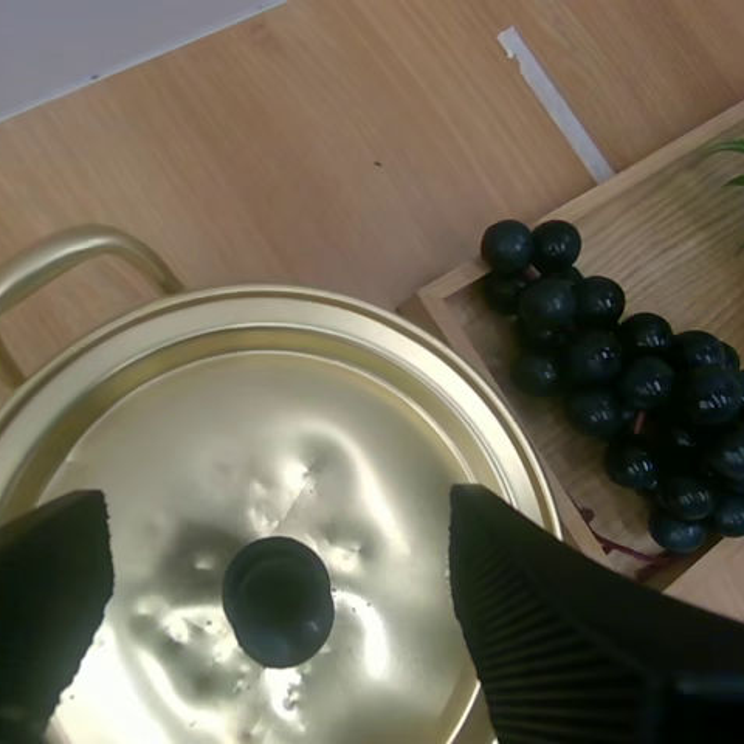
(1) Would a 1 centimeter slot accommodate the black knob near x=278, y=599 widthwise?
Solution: No
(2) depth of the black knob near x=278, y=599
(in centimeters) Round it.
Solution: Approx. 14 centimeters
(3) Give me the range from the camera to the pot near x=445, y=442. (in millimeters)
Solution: Approx. 184 millimeters
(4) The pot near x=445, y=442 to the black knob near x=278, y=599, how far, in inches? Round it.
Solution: Approx. 3 inches
